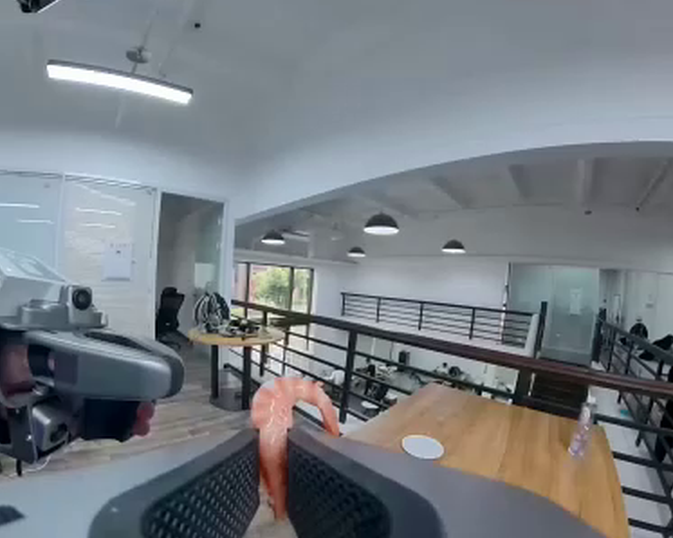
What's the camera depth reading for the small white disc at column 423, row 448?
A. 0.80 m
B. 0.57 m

A. 0.80 m

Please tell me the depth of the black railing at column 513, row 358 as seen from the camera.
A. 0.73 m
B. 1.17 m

B. 1.17 m

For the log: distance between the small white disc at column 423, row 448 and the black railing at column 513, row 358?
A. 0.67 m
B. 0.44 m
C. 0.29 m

A. 0.67 m

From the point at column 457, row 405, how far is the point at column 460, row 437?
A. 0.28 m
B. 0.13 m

A. 0.28 m

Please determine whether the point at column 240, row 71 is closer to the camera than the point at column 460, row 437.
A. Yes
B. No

B. No

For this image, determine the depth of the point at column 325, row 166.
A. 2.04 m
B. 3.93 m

A. 2.04 m

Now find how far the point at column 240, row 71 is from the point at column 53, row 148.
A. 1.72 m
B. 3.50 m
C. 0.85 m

A. 1.72 m

